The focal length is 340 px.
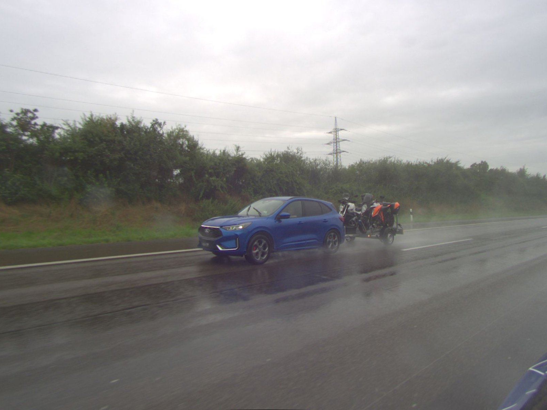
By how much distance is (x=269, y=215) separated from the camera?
8.65 metres

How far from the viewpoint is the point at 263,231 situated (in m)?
8.11

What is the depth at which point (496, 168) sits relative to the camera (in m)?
54.2

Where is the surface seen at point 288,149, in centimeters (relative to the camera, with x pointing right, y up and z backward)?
(120, 425, -2696)

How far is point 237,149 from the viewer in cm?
2328

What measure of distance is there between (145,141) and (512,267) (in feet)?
54.3

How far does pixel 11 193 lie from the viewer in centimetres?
1407

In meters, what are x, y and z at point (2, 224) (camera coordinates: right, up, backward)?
(-10.42, -0.72, -12.86)

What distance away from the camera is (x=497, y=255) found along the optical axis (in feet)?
31.5

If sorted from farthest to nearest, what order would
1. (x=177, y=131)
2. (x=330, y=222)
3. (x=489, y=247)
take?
(x=177, y=131) > (x=489, y=247) > (x=330, y=222)

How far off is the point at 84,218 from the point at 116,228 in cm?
139

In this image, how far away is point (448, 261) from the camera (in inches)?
334

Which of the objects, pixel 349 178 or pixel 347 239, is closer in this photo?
pixel 347 239

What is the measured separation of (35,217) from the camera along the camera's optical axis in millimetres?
13920

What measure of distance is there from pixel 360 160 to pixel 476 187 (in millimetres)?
24376

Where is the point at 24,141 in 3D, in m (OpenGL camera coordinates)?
(-12.12, 2.99, -16.28)

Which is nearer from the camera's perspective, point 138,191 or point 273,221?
point 273,221

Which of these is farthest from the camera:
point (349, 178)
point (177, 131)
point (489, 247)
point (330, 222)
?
point (349, 178)

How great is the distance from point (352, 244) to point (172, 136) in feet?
48.6

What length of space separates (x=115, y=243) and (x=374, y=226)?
348 inches

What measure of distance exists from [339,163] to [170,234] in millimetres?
21011

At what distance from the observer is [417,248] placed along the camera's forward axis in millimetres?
10824

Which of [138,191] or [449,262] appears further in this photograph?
[138,191]
